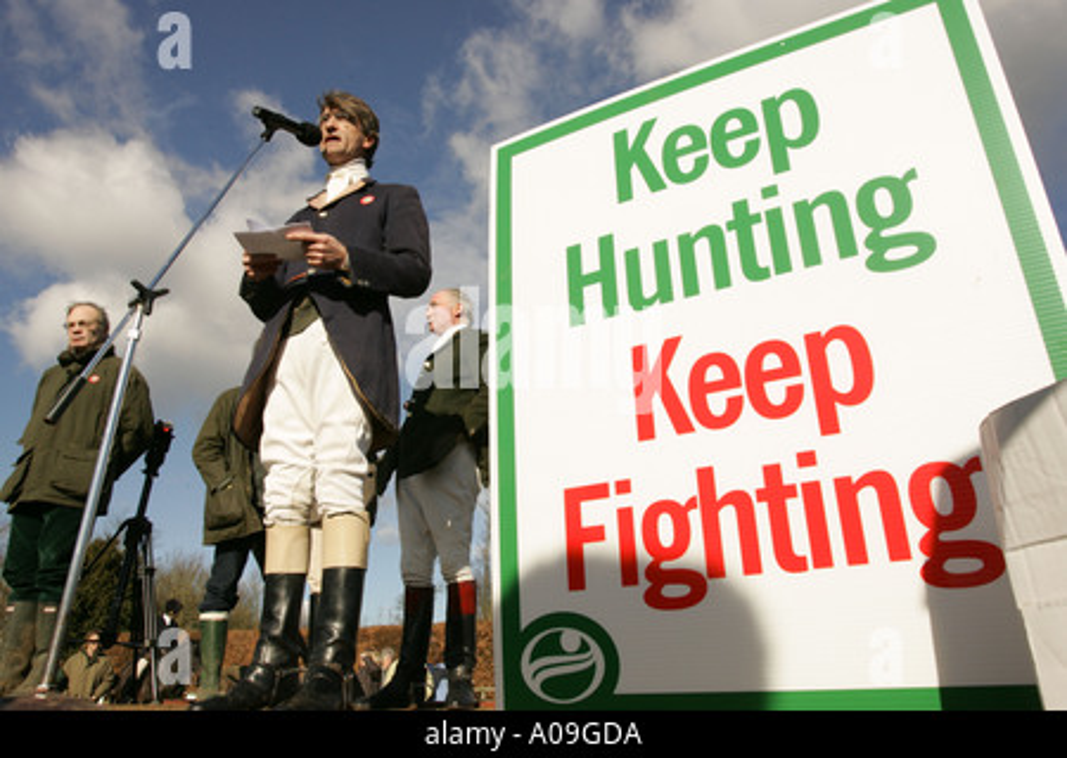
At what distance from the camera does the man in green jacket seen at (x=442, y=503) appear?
321 cm
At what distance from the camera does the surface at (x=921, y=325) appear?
186 cm
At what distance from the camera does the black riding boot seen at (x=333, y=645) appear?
199 cm
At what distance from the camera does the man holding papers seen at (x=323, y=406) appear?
224 cm
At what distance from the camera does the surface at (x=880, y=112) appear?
206 cm
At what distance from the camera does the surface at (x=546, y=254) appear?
238 cm
